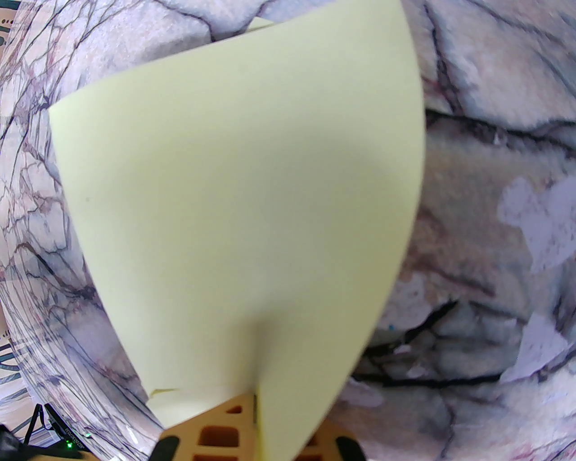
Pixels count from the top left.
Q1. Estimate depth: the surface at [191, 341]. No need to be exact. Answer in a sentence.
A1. I'd say 10 cm.

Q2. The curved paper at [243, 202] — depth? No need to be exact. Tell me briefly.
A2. 8 cm, roughly.

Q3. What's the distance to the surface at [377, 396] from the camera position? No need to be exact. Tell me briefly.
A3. Estimated at 7 cm.

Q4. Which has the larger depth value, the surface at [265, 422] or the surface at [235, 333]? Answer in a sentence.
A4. The surface at [235, 333] is further.

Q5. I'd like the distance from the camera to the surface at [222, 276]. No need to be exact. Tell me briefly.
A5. Roughly 9 cm.

